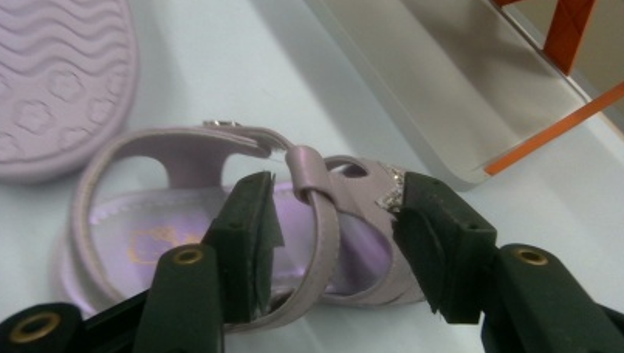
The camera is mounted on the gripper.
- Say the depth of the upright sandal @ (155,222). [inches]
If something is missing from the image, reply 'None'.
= 5.1
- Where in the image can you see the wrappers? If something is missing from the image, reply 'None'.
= None
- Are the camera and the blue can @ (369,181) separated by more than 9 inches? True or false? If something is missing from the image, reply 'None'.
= None
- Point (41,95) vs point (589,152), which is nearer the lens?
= point (41,95)
